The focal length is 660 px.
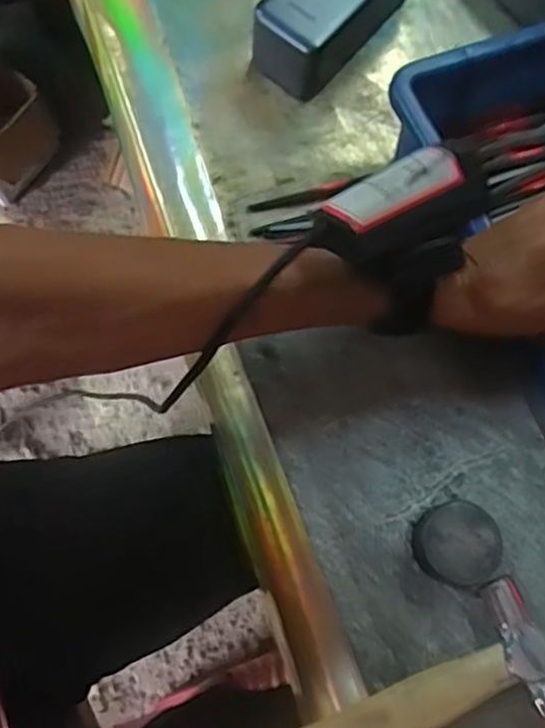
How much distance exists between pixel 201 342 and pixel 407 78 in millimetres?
217

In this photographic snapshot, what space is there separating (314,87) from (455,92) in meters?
0.098

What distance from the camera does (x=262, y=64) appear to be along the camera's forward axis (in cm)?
44.2

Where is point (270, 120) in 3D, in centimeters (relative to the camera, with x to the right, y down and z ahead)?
(-0.1, -16.7, 45.2)

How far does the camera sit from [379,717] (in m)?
0.295

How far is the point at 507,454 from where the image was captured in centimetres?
34.3

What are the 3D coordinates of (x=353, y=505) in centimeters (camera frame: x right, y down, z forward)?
(4.1, 7.1, 33.3)

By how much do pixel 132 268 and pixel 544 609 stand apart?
25.3cm

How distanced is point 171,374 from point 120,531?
1.681 ft

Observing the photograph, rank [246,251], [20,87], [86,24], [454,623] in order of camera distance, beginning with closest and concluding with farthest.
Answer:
1. [246,251]
2. [454,623]
3. [86,24]
4. [20,87]

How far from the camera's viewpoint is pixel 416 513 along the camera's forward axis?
0.333m

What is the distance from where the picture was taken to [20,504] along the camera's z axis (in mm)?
431

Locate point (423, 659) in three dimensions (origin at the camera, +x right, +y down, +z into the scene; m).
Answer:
(0.071, 0.140, 0.316)

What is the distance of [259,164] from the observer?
1.456 ft

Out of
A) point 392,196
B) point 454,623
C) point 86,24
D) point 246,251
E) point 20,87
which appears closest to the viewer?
point 392,196

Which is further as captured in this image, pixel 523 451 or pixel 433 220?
pixel 523 451

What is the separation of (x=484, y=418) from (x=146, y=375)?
0.667m

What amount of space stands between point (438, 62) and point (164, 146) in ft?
0.606

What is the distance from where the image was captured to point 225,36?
1.515 feet

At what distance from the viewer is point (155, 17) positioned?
1.511ft

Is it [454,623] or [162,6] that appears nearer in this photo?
[454,623]

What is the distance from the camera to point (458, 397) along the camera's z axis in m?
0.350

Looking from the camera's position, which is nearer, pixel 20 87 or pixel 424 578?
pixel 424 578
